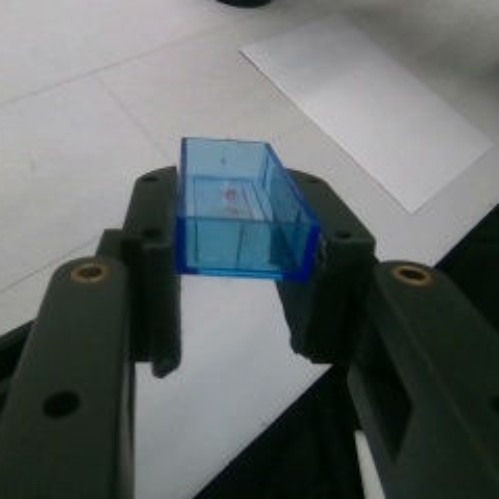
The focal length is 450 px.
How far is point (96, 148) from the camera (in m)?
0.230
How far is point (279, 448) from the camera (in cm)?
18.3
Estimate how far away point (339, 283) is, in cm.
8.8
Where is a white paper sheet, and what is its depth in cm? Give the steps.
Position in the image: (410, 140)
Edges: (295, 30), (451, 178)
Apparent size = sqrt((451 - 295)^2 + (178 - 30)^2) = 215 px
True size: about 14.5 cm
Depth = focal length * true size / apparent size = 450 * 14.5 / 215 = 30.3 cm
